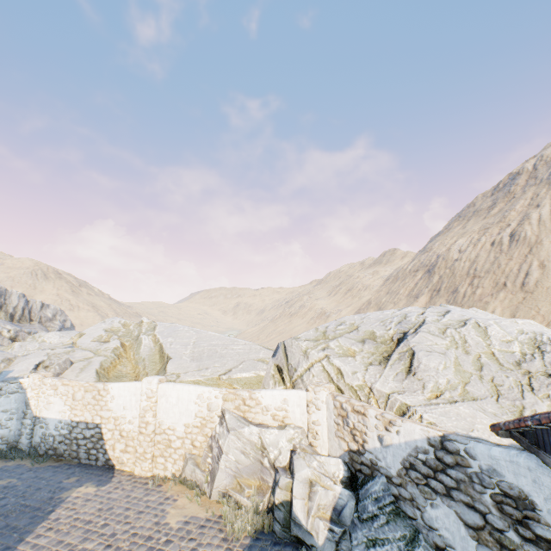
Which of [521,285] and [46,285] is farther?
[46,285]

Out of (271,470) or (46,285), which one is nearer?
(271,470)

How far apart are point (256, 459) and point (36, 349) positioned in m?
21.3

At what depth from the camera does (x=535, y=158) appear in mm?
60938

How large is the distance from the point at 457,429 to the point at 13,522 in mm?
11645

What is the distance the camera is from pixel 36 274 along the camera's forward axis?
70000 mm

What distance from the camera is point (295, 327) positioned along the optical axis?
72688mm

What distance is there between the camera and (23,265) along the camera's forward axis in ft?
234

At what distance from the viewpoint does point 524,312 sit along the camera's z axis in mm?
28719

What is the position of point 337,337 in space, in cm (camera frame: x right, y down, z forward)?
(273, 273, 1220)

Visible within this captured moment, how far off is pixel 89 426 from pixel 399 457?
11.6 meters

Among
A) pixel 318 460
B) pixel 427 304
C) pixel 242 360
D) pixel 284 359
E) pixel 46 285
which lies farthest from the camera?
pixel 46 285

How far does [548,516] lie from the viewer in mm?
3688

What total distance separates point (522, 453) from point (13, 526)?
11676 mm

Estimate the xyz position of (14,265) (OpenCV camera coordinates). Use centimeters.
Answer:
(-6692, -254, 7056)

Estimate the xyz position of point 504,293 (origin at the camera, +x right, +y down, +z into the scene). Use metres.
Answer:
(27.51, 2.12, 33.16)

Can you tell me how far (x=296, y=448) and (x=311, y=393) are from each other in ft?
5.07

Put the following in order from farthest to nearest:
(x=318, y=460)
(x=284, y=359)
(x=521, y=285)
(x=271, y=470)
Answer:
(x=521, y=285), (x=284, y=359), (x=271, y=470), (x=318, y=460)

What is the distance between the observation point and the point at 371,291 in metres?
75.4

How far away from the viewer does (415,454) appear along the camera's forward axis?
5488 mm

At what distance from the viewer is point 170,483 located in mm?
8789

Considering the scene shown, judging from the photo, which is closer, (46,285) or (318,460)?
(318,460)

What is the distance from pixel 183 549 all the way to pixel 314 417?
4309mm
